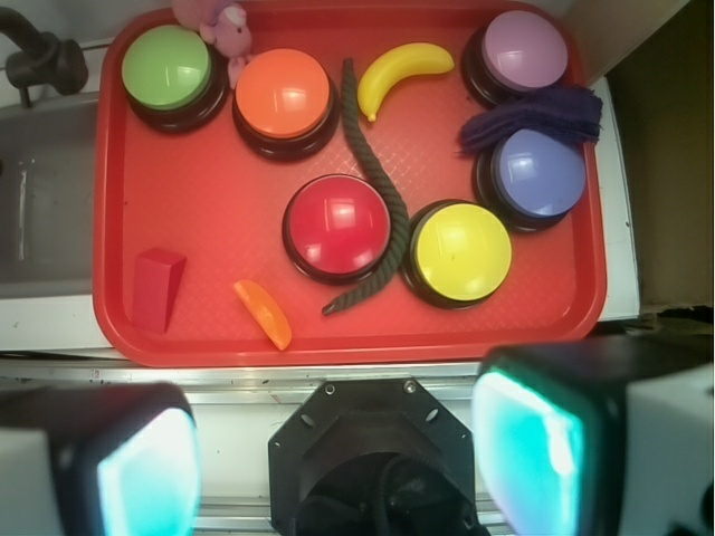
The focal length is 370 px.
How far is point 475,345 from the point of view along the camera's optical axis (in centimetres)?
29.3

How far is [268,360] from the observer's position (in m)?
0.29

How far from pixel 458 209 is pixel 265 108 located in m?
0.17

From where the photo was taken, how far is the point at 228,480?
0.940ft

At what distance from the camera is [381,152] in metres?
0.31

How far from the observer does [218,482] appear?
0.29 metres

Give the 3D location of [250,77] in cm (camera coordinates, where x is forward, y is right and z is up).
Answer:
(28.2, -6.9, 15.3)

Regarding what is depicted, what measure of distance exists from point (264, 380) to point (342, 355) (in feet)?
0.21

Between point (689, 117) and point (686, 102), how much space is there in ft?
0.04

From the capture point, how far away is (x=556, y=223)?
291 mm

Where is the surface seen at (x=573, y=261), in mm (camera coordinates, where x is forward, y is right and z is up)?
(307, 200, 10)

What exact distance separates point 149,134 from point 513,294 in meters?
0.34

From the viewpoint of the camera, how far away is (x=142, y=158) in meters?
0.31

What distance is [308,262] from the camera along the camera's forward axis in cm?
27.7

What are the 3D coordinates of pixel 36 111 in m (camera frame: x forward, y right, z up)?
(0.319, -0.287, 0.153)

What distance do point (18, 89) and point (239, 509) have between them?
0.43 m

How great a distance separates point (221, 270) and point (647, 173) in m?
0.38

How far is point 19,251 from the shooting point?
1.019 feet
